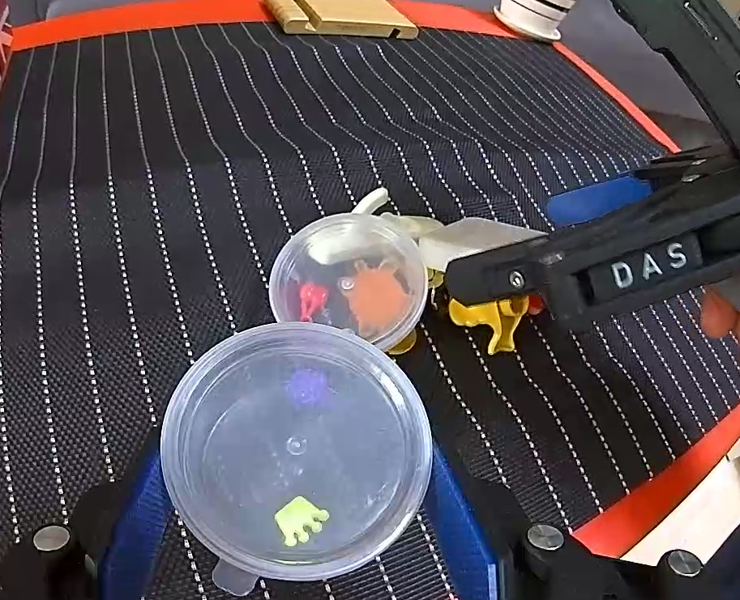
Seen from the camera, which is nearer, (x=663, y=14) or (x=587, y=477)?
(x=663, y=14)

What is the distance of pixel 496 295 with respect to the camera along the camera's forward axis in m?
0.17

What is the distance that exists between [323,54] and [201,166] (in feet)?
0.60

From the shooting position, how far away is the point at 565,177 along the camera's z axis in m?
0.33

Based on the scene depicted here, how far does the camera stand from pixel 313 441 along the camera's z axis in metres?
0.11

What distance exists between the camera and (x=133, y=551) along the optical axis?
76 millimetres

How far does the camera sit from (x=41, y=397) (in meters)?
0.16

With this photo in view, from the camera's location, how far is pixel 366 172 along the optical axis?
272mm

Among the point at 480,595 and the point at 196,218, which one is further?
the point at 196,218

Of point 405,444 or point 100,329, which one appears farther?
point 100,329

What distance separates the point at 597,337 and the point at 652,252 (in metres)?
0.14

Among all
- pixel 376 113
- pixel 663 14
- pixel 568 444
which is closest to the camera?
pixel 663 14

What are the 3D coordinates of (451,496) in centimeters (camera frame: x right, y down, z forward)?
(1.7, 3.9, 9.5)

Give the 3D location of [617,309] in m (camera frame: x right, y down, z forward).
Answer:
(0.070, 0.002, 0.128)

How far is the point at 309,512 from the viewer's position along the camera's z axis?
0.10 metres

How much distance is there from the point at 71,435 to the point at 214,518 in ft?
0.32

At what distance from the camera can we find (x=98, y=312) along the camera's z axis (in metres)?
0.18

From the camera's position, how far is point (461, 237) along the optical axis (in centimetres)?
22.5

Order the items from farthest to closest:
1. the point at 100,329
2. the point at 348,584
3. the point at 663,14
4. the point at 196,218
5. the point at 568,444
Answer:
the point at 196,218 > the point at 568,444 > the point at 100,329 > the point at 348,584 > the point at 663,14

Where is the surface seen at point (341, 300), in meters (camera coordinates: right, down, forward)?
(-0.011, 0.000, 0.191)

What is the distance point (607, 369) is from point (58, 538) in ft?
0.81

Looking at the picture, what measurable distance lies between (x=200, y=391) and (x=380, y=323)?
3.54 inches
